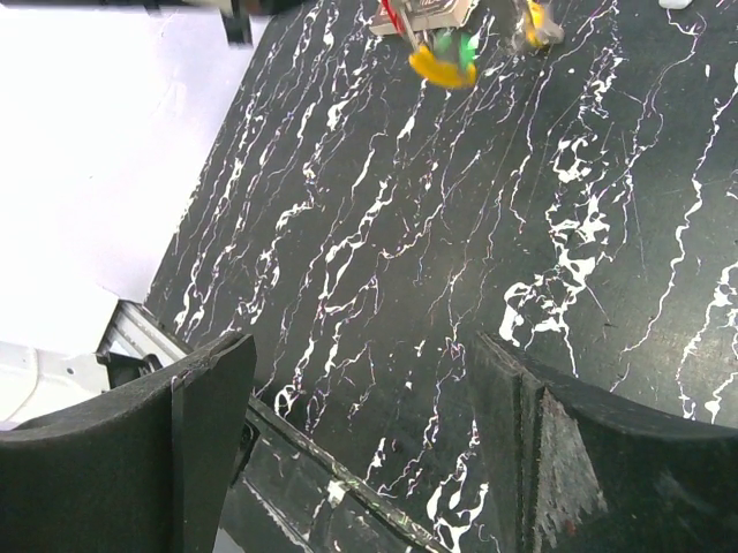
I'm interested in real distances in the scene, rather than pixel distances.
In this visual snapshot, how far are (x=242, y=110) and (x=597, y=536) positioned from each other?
74.7cm

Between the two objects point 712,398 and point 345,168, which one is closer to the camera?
point 712,398

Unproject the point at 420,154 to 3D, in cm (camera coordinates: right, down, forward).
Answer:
(5.3, -13.2, 47.4)

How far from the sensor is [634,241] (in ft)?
1.084

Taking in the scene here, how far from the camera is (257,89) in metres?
0.704

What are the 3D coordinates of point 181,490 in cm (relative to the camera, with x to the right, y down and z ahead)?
(-3.9, 4.4, 9.4)

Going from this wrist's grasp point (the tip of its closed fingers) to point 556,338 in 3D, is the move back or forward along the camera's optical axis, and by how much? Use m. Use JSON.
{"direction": "forward", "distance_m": 0.194}

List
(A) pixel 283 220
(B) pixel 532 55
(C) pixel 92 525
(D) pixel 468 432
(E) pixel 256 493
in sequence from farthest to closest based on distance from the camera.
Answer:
(A) pixel 283 220 → (E) pixel 256 493 → (B) pixel 532 55 → (D) pixel 468 432 → (C) pixel 92 525

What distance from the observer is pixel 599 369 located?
1.052 feet

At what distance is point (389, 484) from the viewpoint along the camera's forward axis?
0.389 meters

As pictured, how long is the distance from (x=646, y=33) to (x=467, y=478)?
1.277ft

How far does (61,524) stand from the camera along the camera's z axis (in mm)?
61

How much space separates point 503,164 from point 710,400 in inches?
9.54

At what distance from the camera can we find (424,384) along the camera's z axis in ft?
1.300

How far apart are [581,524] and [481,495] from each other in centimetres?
29.0

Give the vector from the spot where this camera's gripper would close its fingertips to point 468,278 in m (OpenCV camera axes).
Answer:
(0.095, -0.019, 0.251)

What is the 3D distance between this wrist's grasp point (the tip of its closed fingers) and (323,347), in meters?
0.334

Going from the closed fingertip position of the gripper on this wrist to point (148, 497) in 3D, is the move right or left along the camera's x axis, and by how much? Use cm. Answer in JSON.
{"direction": "left", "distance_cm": 3.2}

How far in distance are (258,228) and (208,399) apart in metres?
0.512

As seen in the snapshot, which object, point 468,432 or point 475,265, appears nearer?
point 468,432

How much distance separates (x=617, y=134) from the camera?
36.0 centimetres

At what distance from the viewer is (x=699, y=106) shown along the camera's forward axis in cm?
33.1

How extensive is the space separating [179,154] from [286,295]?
375 millimetres

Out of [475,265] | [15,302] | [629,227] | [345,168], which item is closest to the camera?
[629,227]

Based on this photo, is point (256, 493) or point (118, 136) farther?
point (118, 136)

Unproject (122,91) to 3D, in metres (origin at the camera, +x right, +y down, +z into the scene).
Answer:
(-0.362, -0.278, 0.658)

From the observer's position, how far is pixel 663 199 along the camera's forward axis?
0.327 meters
